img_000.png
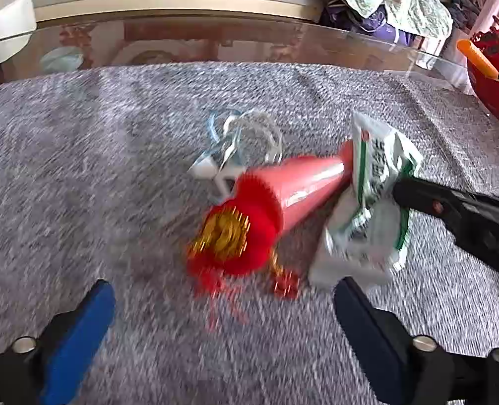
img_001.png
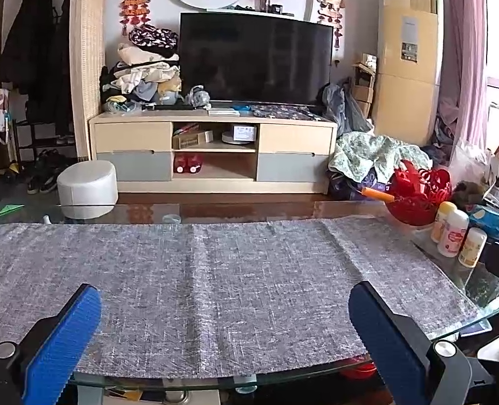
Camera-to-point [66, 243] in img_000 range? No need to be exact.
It's roughly 0.14 metres from the lens.
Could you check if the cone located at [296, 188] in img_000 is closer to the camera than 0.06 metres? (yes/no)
No
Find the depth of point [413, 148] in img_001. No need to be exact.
It's about 1.80 metres away.
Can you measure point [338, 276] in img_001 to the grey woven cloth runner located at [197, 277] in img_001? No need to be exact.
Around 0.26 metres.
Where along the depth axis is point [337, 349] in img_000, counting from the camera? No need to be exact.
0.14 metres or so.
